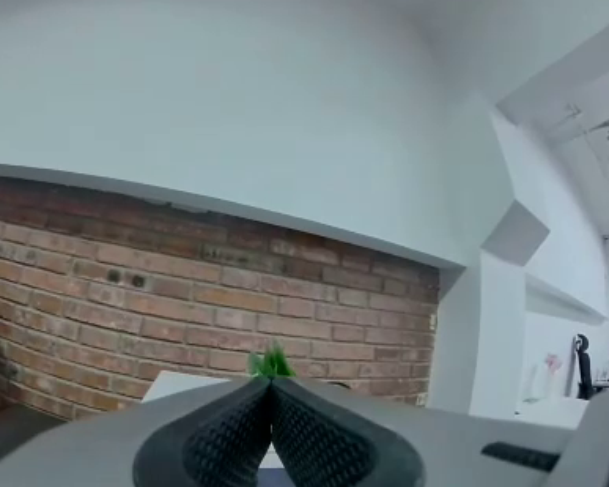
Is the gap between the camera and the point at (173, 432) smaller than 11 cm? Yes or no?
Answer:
yes
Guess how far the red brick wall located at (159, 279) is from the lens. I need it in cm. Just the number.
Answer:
54.4
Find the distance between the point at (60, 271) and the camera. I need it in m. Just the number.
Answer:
0.440
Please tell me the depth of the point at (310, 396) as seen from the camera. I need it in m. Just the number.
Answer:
0.084
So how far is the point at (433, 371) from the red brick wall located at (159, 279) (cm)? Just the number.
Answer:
99.9
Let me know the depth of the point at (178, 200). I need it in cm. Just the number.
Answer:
54.7
